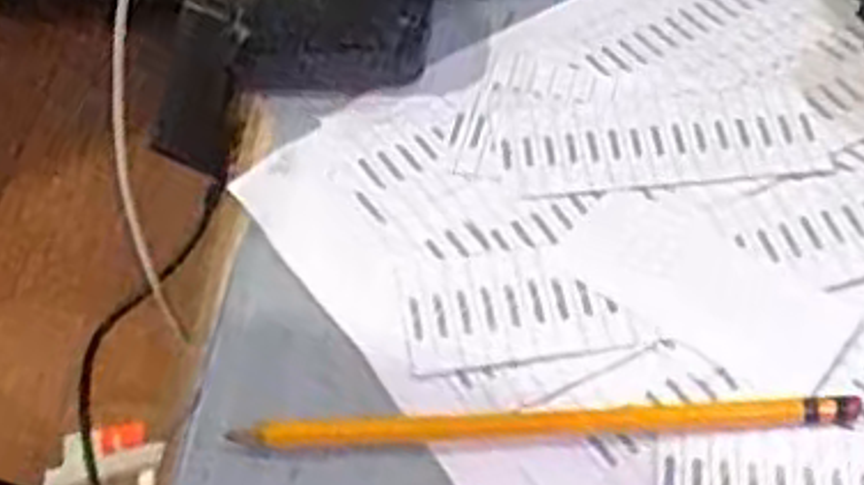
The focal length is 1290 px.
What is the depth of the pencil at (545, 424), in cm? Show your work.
Opposite edges: (233, 439), (861, 411)
Physical size parallel to the image plane: about 18.7 cm
Apparent size = sqrt((861 - 233)^2 + (439 - 411)^2) = 629 px
Depth = focal length * physical size / apparent size = 1290 * 18.7 / 629 = 38.4 cm
